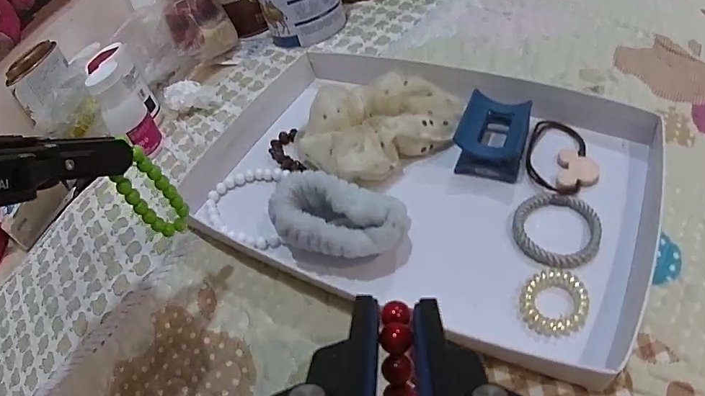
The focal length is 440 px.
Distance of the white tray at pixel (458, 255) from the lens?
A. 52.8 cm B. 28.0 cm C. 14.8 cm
B
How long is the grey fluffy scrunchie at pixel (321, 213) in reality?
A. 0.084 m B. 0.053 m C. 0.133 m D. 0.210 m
A
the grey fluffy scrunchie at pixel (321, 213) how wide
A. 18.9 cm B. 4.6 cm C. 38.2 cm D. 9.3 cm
B
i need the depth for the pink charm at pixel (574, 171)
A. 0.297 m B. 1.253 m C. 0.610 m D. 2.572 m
A
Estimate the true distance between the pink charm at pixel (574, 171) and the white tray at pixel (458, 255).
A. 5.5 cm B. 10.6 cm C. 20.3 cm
B
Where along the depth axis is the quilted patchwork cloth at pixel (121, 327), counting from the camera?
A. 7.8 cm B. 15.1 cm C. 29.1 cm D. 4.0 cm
C
